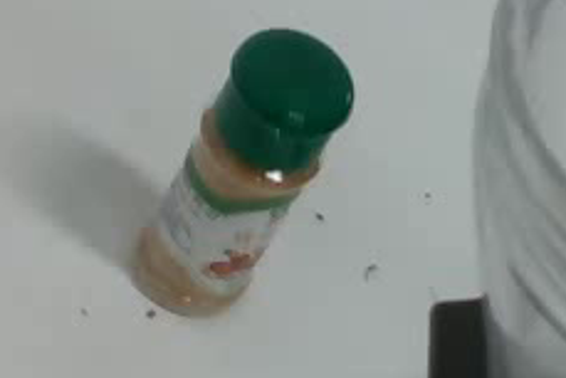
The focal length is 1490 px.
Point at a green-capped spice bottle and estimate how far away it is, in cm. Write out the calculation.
Position in the image: (283, 102)
Edges: (192, 148), (292, 200)
Apparent size = √((292 - 192)² + (200 - 148)²) = 113 px
Physical size ≈ 3.3 cm
Distance from the camera = focal length × physical size / apparent size = 1490 × 3.3 / 113 = 43.5 cm
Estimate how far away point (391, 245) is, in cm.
53.0
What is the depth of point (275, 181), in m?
0.426
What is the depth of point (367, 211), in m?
0.535
